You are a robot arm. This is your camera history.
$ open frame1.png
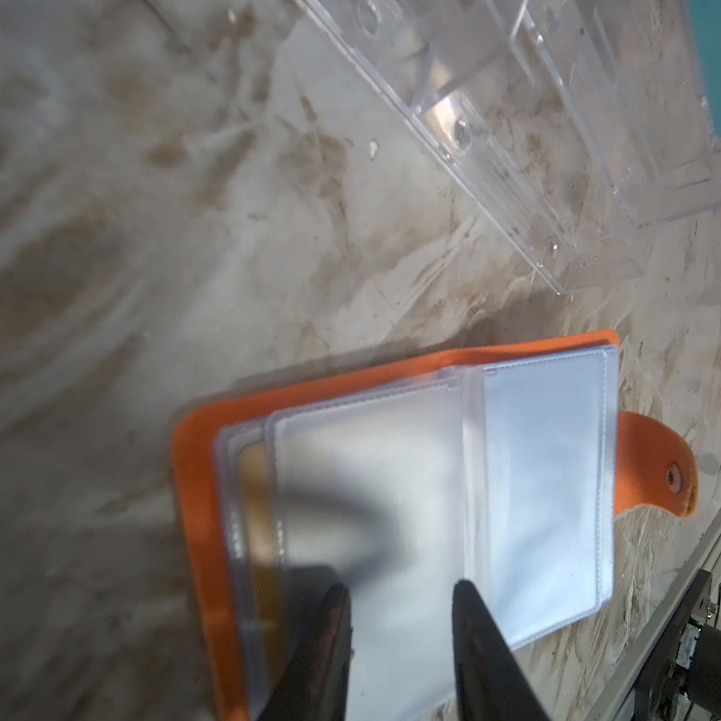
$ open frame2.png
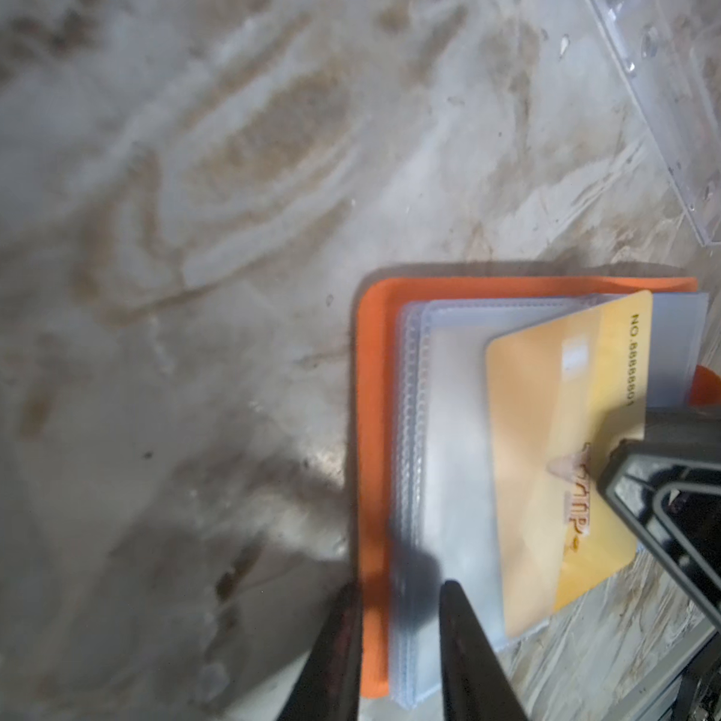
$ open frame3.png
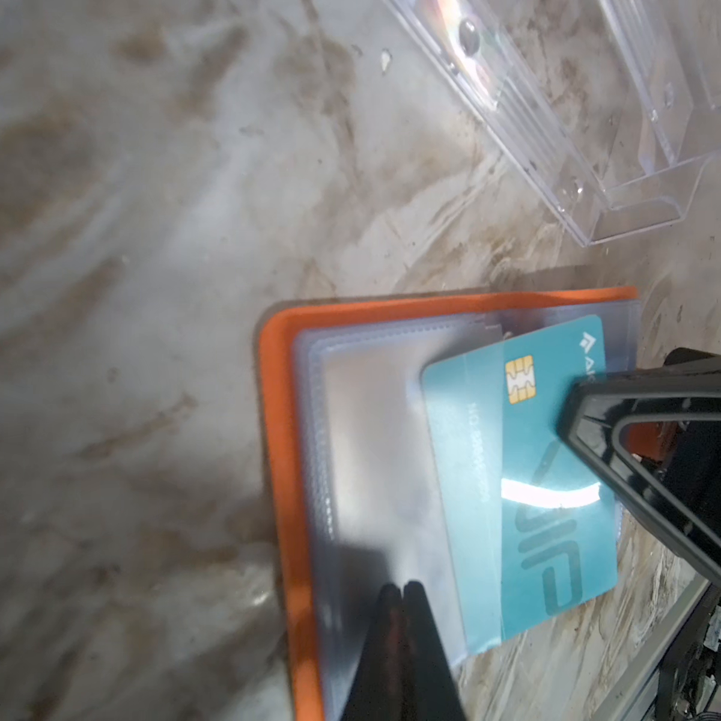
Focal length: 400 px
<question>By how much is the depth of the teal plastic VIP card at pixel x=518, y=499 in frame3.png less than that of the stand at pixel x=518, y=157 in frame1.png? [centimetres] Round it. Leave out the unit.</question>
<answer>3</answer>
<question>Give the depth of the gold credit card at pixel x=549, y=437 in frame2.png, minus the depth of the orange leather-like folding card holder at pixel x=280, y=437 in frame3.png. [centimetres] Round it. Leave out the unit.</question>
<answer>2</answer>
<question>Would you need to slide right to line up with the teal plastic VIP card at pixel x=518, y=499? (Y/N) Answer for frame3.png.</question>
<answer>Y</answer>
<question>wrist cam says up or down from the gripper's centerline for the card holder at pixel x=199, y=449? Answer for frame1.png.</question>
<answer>up</answer>
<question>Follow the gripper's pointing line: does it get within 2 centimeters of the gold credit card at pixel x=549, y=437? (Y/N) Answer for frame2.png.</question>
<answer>N</answer>
